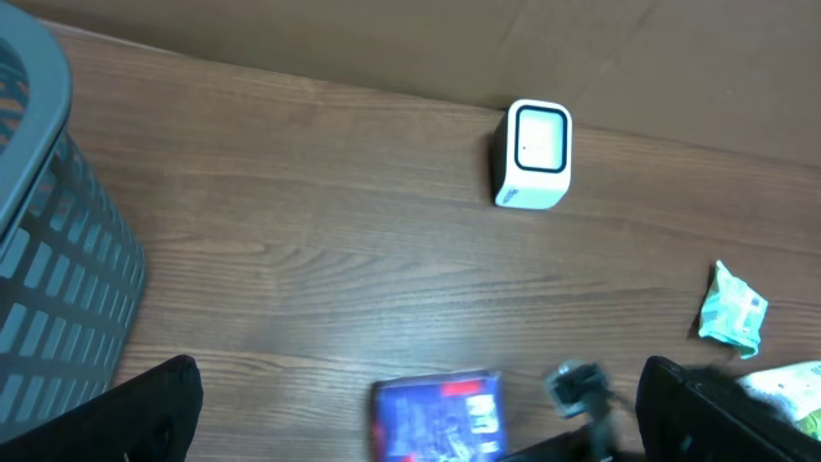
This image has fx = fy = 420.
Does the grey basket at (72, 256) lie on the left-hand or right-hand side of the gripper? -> The answer is left.
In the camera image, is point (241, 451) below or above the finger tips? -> In the camera image, point (241, 451) is below the finger tips.
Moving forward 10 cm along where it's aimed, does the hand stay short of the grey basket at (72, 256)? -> Yes
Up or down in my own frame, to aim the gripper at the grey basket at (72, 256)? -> Move down.
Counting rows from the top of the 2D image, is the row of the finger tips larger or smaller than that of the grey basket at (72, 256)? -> The row number is larger for the finger tips.
